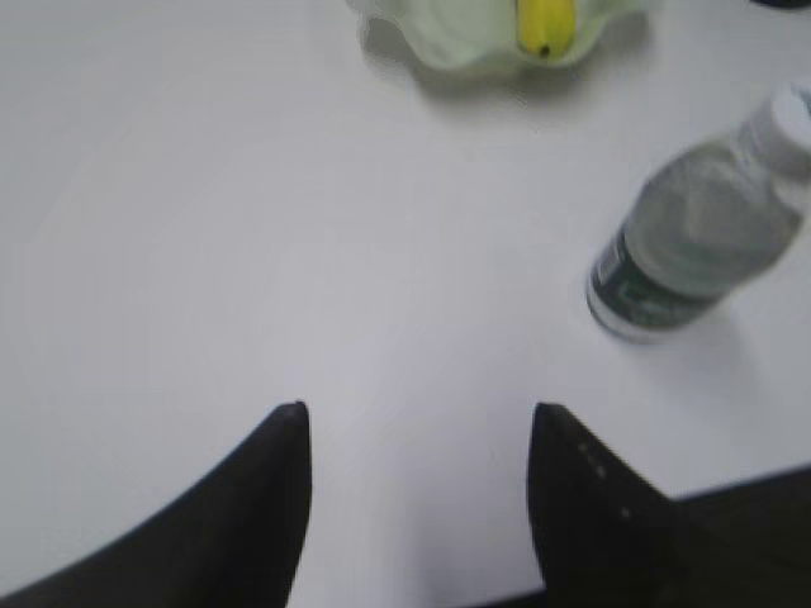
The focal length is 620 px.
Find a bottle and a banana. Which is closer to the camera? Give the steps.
Bottle: pixel (697, 228), depth ≈ 23.2 cm
Banana: pixel (545, 23), depth ≈ 35.5 cm
Compare the depths: 23.2 < 35.5
Closer to the camera: bottle
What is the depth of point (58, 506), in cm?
31.0
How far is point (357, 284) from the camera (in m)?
0.35
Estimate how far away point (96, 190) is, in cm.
38.5
